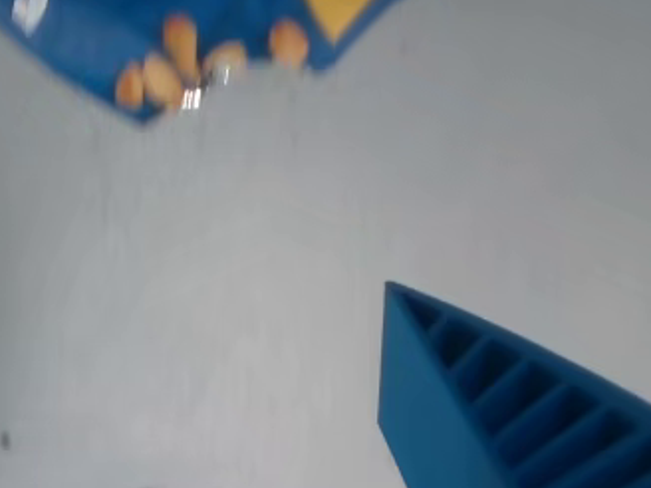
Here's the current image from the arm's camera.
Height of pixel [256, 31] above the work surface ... 1.3 inches.
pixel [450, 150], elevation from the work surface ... 0.0 inches.
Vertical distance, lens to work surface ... 13.2 inches.
